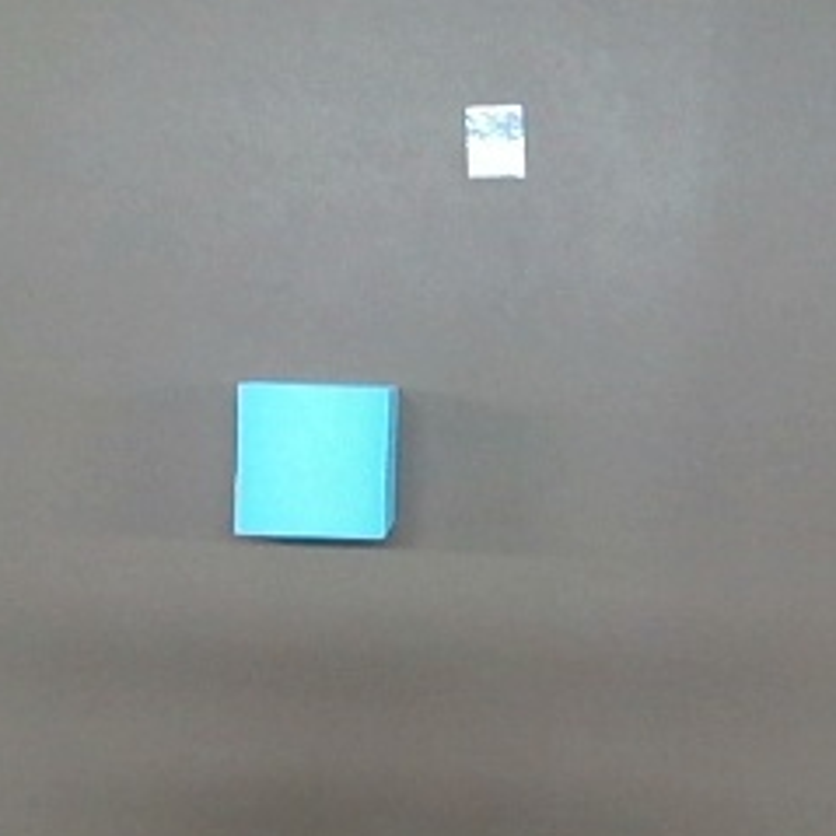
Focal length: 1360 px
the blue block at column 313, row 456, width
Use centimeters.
6.4

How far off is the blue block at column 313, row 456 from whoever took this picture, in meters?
0.543

